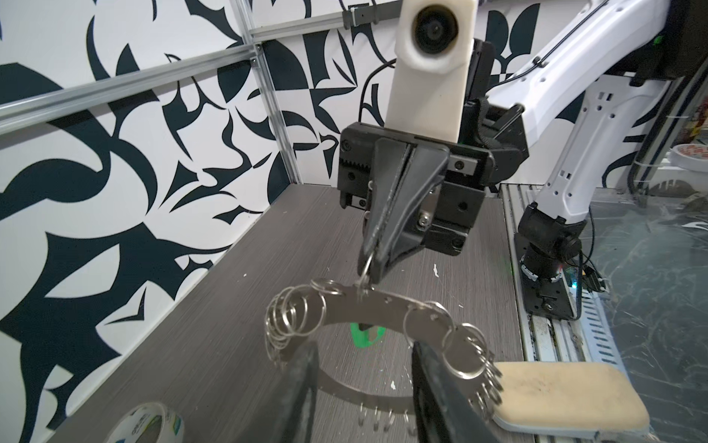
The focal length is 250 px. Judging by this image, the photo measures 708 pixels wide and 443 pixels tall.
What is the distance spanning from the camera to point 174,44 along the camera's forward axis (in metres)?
0.569

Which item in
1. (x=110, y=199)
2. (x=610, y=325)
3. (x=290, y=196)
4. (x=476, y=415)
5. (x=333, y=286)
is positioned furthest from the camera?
(x=290, y=196)

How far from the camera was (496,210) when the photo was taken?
0.656m

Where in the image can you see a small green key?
(365, 336)

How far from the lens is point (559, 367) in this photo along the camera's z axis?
34.0cm

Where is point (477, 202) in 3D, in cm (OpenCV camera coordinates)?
(8.0, -1.2, 15.8)

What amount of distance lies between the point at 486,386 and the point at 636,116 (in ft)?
1.334

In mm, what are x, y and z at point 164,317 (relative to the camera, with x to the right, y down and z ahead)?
(-435, 205, 603)

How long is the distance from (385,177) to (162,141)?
2.109 ft

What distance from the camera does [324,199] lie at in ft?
2.751

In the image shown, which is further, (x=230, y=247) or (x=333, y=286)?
(x=230, y=247)

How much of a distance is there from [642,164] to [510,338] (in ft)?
1.796

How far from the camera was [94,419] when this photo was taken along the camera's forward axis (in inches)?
17.61

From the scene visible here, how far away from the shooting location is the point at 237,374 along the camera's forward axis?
0.459 metres

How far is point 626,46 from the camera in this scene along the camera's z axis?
24.3 centimetres

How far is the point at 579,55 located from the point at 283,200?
31.56 inches

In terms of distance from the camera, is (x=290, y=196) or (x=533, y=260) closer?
(x=533, y=260)

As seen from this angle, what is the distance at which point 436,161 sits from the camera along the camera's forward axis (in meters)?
0.138
